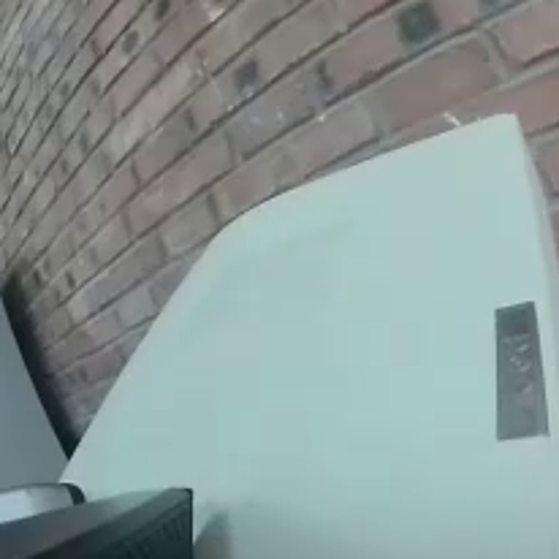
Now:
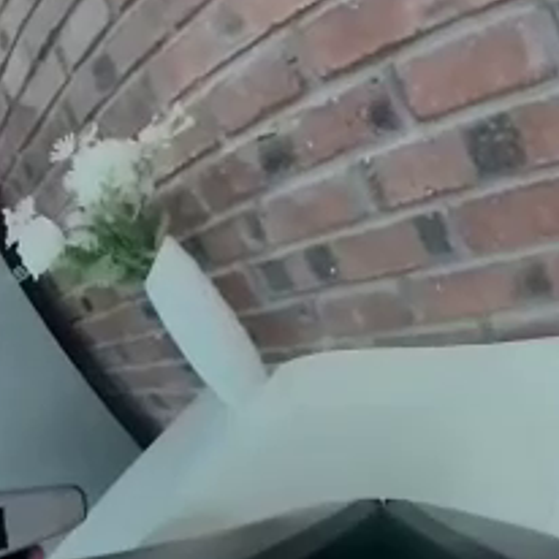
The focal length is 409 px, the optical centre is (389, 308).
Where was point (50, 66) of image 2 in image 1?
[108, 318]
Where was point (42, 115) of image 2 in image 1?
[98, 345]
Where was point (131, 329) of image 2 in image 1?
hidden
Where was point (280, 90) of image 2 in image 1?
hidden
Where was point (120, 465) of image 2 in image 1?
out of view
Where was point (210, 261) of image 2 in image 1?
hidden
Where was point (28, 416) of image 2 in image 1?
hidden
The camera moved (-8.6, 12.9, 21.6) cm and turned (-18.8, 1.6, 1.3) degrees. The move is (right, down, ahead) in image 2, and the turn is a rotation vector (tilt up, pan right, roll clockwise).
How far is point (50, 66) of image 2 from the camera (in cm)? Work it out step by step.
Same point in image 1: (108, 318)
Lens distortion: too large to triangulate
Depth ≈ 38.5 cm
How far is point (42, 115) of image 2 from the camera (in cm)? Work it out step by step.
Same point in image 1: (98, 345)
Lens distortion: too large to triangulate
Depth ≈ 43.4 cm
